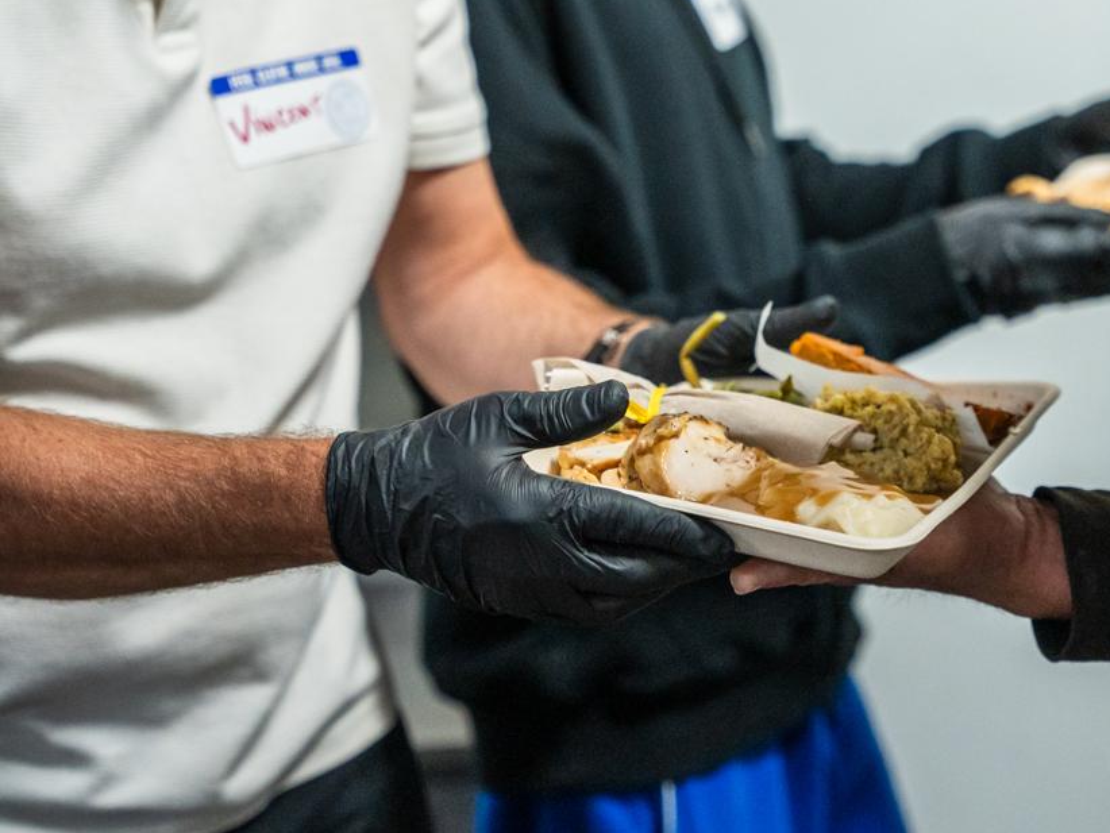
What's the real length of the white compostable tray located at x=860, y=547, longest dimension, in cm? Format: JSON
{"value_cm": 22.9}
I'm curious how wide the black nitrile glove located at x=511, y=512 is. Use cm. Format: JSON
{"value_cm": 9.8}
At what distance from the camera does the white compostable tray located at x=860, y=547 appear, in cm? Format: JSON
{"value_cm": 99.0}
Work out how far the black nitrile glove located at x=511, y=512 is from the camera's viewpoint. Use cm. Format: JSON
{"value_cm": 102.9}
